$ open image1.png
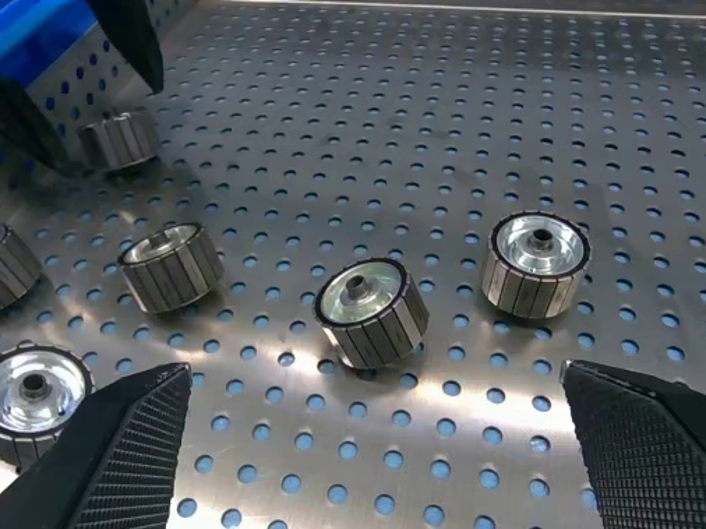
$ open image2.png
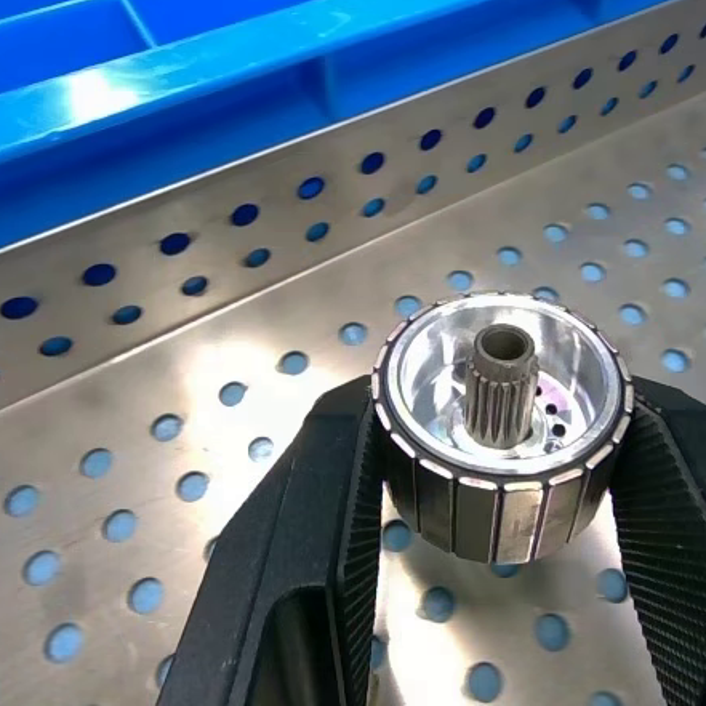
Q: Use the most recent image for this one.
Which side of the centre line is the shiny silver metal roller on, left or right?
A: right
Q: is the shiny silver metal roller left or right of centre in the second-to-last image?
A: left
